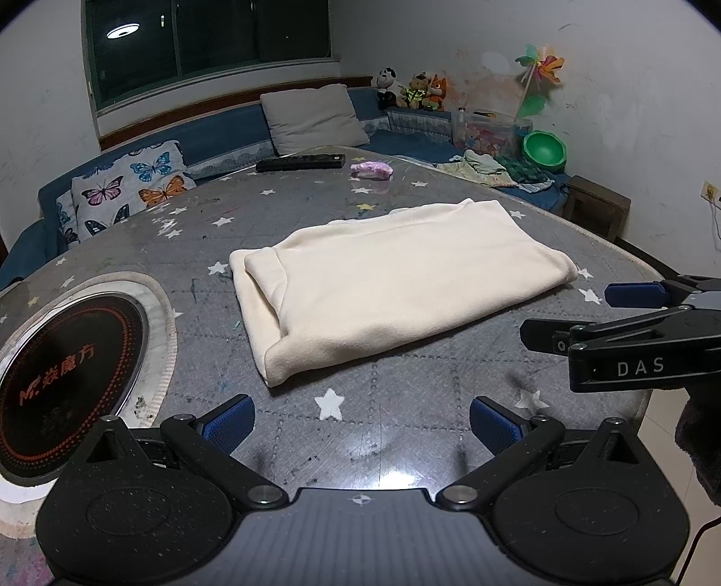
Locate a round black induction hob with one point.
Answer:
[67, 379]

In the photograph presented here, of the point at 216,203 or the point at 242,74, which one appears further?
the point at 242,74

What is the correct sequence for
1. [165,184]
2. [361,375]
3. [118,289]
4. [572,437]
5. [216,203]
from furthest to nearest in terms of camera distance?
[165,184] > [216,203] > [118,289] > [361,375] > [572,437]

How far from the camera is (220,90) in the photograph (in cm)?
181.0

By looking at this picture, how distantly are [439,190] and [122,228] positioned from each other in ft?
1.635

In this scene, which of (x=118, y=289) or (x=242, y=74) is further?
(x=242, y=74)

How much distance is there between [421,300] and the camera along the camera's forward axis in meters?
0.227

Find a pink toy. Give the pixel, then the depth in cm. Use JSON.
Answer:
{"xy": [372, 170], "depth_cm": 47.2}

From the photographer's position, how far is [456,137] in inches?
65.00

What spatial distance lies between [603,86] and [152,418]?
6.391ft

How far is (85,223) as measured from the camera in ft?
3.264

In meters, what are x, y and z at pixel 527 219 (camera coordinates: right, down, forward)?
(0.206, -0.123, 0.374)

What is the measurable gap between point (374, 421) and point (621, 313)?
0.797 feet

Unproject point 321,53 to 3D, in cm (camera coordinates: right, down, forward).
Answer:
(-37.4, -230.3, 225.3)

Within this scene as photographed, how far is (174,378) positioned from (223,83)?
247.8cm

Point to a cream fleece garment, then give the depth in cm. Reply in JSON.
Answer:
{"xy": [387, 284], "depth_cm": 23.7}

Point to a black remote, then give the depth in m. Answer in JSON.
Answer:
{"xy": [302, 162], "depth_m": 0.533}

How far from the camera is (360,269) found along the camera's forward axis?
0.252 metres

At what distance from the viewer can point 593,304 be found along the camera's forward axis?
250mm

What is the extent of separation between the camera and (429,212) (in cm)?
32.4

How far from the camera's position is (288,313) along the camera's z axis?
0.698 feet

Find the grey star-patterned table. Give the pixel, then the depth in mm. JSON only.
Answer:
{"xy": [342, 446], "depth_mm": 172}
